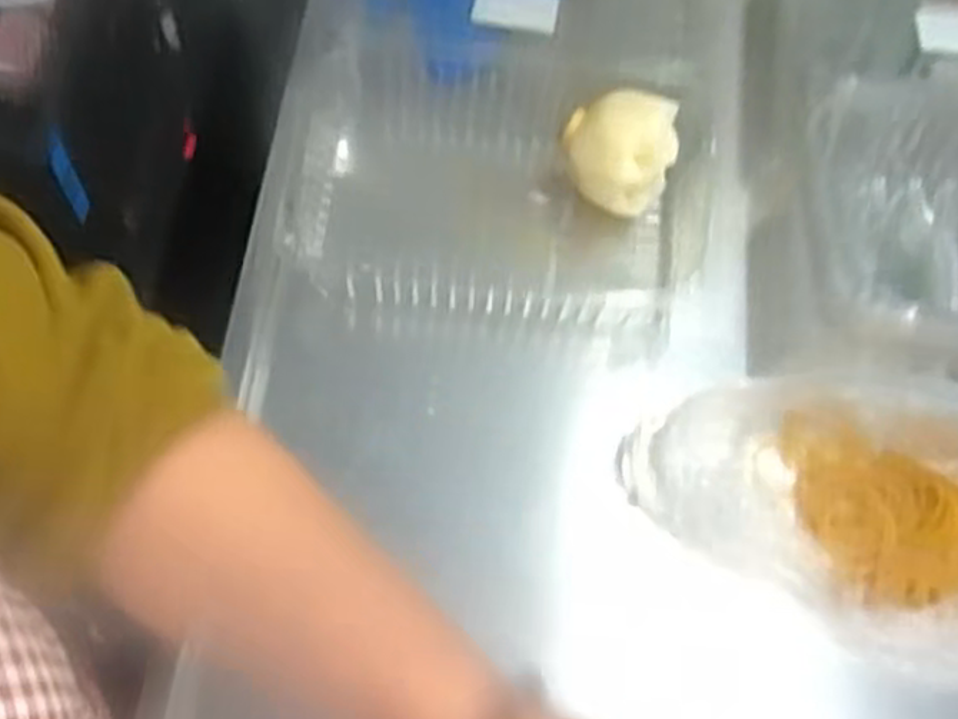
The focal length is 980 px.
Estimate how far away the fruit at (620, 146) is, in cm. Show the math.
Edge pixels: (620, 87), (620, 220)
True size ~ 8.7 cm
Size in pixels = 220 - 87 = 133 px
Depth = focal length * true size / size in pixels = 980 * 8.7 / 133 = 64.1 cm
